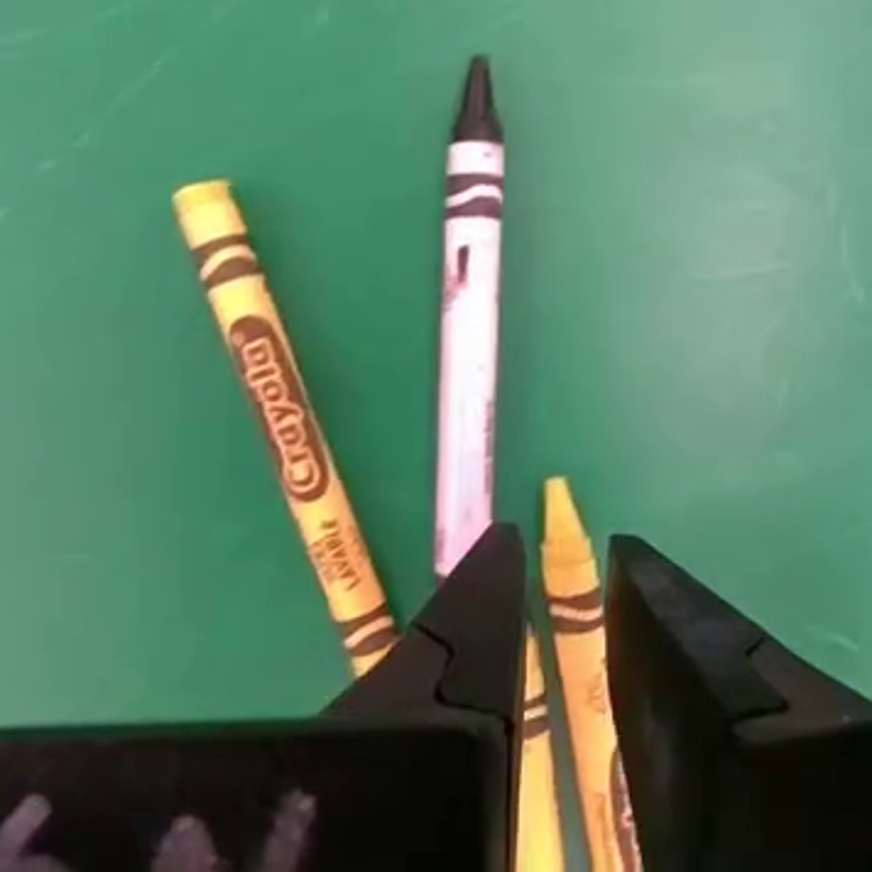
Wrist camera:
To point straight at the yellow crayon at (564, 591), the robot's hand shifts in its camera picture down.
